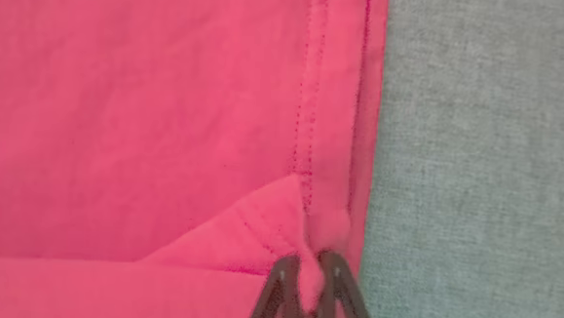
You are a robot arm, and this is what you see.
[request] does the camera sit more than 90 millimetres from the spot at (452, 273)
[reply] yes
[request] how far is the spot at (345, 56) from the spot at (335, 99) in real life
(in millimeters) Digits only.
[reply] 13
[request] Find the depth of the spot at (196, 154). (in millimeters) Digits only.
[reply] 153
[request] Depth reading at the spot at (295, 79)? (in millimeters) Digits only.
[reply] 154
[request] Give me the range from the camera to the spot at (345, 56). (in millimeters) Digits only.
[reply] 152
